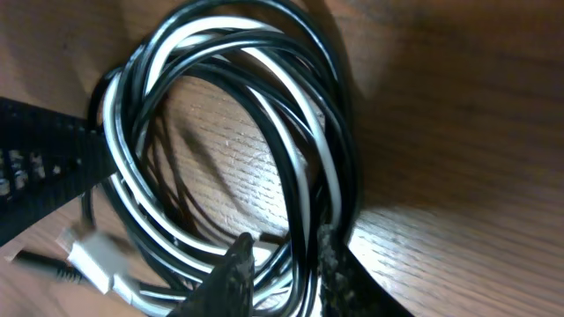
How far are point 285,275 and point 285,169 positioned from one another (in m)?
0.04

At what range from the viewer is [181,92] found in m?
0.12

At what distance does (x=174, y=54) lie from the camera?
10.5cm

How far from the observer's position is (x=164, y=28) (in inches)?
3.98

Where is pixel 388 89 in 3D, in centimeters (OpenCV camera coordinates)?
(3.4, -2.1, 8.8)

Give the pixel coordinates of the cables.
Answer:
[339, 132]

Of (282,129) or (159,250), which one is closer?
(282,129)

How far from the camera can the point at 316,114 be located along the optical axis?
3.71 inches

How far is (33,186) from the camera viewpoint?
0.09 metres

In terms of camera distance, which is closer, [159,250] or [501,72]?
[501,72]

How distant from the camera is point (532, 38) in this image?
0.238ft

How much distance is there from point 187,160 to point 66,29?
0.08 metres

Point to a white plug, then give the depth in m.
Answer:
(88,255), 0.155 m

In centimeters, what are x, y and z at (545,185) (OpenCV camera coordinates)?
(7.6, 0.8, 8.1)

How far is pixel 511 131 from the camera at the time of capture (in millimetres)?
80

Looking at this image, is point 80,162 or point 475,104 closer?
point 475,104

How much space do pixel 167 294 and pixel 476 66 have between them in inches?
6.41

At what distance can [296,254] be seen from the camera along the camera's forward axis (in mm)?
103

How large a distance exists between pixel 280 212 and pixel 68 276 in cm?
17.5
